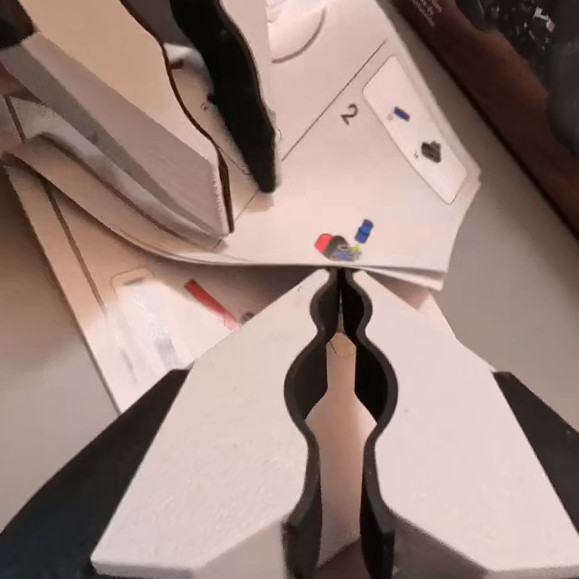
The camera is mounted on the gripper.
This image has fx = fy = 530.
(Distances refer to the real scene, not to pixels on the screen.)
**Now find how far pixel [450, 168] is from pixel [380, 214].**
4.2 cm

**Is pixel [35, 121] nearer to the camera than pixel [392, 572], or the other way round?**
pixel [392, 572]

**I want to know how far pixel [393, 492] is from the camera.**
7.0 cm

